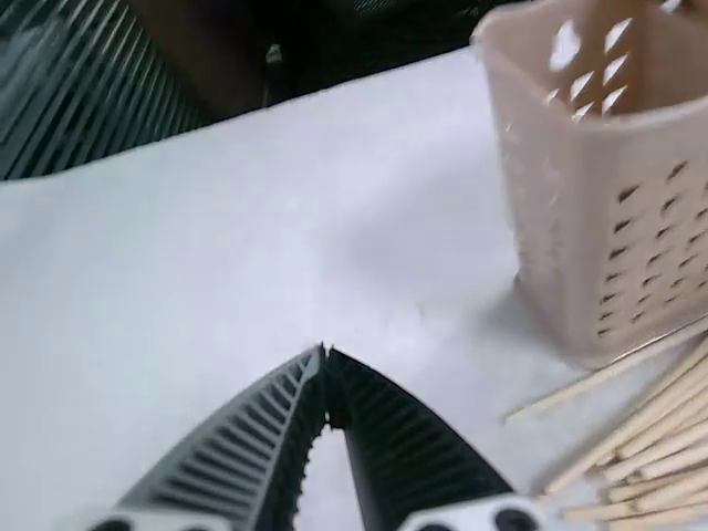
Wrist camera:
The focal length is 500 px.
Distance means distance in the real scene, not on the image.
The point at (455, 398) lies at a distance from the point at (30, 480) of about 10.4 inches.
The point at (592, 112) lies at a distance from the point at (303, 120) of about 10.3 inches.
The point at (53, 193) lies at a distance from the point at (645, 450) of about 21.0 inches.
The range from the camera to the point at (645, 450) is 8.1 inches.
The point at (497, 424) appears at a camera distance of 9.4 inches.
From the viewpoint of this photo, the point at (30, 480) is 12.1 inches away.
